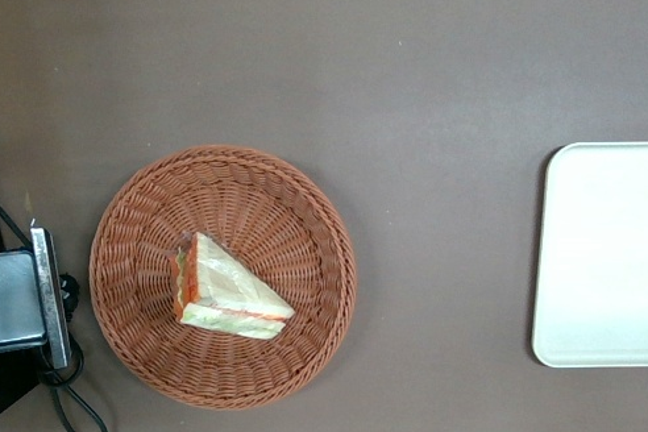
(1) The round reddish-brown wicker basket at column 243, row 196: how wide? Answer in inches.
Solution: 11.4 in
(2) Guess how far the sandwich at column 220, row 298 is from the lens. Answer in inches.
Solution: 19.5 in
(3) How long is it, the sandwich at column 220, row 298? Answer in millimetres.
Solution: 137 mm
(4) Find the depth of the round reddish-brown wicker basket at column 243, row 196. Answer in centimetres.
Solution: 57.7 cm
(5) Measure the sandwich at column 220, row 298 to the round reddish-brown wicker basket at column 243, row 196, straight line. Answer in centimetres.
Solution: 14.0 cm
